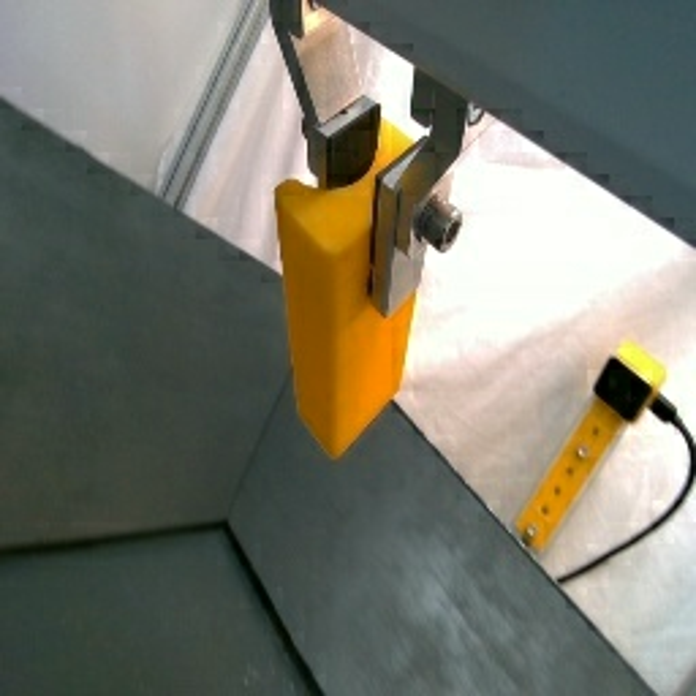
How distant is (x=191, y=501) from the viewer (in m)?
0.361

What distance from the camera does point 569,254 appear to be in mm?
488

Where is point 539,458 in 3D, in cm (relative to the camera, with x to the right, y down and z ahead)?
(22.8, 9.2, 48.3)

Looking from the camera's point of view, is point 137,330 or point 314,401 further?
point 137,330

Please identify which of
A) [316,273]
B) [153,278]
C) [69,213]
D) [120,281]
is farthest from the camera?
[153,278]

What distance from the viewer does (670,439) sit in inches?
17.04

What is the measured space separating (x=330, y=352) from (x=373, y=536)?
27.1cm

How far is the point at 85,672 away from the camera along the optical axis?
0.236m

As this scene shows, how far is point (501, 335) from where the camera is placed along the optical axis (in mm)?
505

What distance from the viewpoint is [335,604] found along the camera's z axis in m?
0.356

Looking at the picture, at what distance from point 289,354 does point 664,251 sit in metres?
0.413

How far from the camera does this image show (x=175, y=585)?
12.48 inches

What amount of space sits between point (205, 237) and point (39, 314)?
15.8 centimetres

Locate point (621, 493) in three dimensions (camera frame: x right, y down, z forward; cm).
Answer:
(29.7, 11.3, 44.5)

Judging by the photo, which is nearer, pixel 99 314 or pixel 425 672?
pixel 99 314

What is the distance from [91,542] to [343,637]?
7.74 inches

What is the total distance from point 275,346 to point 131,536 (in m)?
0.210

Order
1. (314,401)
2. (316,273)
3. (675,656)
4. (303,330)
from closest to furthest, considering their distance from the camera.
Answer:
(316,273) → (303,330) → (314,401) → (675,656)

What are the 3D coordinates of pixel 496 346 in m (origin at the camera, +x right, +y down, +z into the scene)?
(0.186, -0.004, 0.506)

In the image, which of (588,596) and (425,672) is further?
(588,596)

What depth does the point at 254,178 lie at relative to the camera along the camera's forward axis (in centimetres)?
78.6

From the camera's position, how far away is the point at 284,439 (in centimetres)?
44.4

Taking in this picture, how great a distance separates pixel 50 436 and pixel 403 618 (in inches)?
11.13
